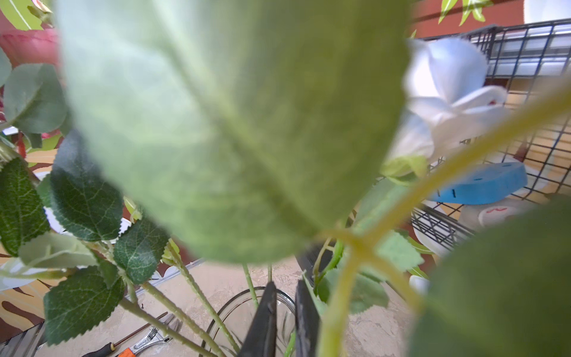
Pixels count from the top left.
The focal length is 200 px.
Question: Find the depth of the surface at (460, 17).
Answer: The surface at (460, 17) lies at roughly 0.209 m from the camera.

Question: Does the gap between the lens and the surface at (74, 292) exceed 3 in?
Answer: yes

